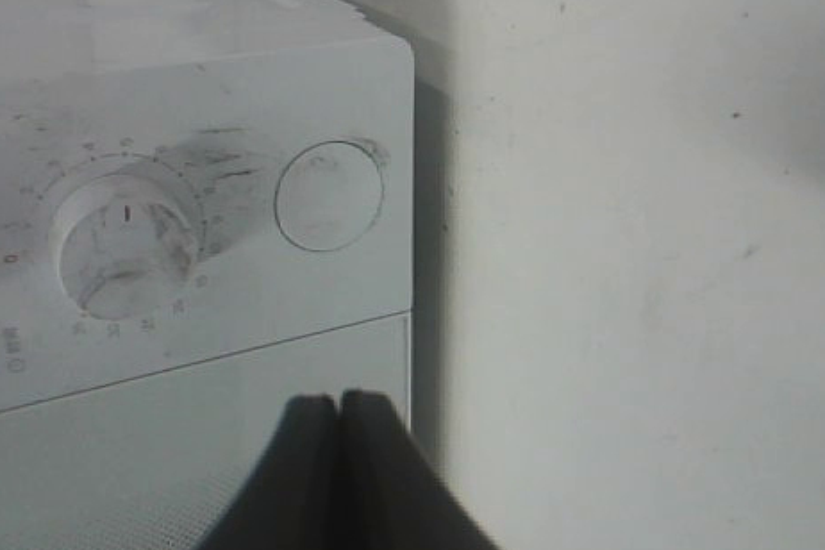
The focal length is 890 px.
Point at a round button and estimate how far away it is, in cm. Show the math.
Location: (327, 197)
Edge pixels: (328, 141), (328, 250)
Size in pixels = 250 − 141 = 109 px
Actual size ≈ 3.4 cm
Depth = focal length × actual size ÷ size in pixels = 890 × 3.4 ÷ 109 = 27.8 cm
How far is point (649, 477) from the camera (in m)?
0.22
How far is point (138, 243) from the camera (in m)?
0.23
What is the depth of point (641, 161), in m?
0.21
